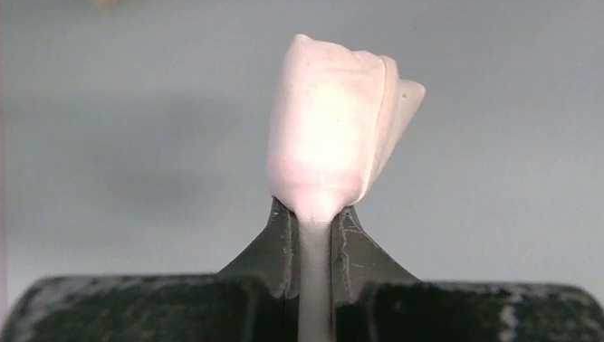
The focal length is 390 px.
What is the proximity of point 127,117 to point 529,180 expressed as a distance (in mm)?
401

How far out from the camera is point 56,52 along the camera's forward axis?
46.8cm

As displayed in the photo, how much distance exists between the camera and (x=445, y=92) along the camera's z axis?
1.019 ft

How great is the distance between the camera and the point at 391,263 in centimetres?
8.3

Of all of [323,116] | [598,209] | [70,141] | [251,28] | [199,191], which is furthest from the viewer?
[70,141]

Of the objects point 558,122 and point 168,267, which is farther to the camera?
point 168,267

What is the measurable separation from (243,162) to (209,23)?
0.467ft

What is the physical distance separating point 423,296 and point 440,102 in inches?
12.03

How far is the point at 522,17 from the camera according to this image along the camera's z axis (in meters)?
0.284

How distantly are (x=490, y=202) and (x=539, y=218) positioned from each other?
3.7cm

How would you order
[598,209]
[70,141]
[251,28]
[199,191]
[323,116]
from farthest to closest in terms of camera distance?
[70,141] > [199,191] > [251,28] > [598,209] > [323,116]

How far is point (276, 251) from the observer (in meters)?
0.092

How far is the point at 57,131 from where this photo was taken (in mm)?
479

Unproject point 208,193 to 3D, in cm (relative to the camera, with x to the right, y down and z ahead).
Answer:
(-9.4, 2.2, 40.5)

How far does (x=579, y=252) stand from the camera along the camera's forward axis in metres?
0.285

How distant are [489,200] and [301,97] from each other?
0.801 ft

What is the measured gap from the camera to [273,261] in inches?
3.36

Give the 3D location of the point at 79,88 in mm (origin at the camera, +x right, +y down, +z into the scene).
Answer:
(-257, -96, 460)

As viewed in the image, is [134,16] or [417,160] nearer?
[417,160]

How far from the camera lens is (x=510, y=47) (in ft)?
0.950

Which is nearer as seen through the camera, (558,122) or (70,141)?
(558,122)

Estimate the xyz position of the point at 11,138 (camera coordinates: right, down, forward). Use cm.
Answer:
(-36.7, -4.1, 51.0)

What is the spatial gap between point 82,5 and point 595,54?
508 millimetres
